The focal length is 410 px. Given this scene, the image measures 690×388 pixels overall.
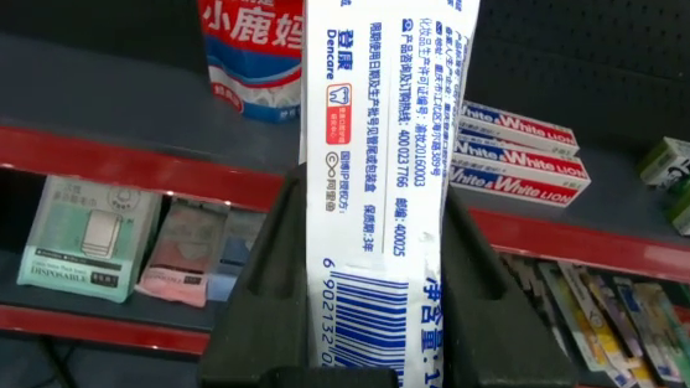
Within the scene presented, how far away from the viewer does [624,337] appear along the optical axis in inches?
33.11

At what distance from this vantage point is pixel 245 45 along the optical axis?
37.8 cm

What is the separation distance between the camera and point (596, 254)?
1.475ft

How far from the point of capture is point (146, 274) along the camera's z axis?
2.256 ft

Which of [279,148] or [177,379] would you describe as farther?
[177,379]

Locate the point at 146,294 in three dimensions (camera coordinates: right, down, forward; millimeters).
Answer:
(-348, 176, 695)

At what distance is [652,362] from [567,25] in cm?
68.0

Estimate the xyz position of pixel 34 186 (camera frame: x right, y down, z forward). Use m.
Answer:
(-0.611, -0.014, 0.768)

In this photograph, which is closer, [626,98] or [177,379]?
[626,98]

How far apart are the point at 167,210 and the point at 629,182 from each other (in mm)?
754

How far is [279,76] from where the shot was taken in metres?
0.400

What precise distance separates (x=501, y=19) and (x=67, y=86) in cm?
56.4

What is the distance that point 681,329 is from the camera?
898mm

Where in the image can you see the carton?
(380, 115)

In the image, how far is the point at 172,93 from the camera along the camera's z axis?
43.5cm

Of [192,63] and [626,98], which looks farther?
[626,98]

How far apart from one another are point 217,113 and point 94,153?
12.3 cm

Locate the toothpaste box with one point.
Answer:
(374, 154)

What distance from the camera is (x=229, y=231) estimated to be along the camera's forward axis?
0.781 m
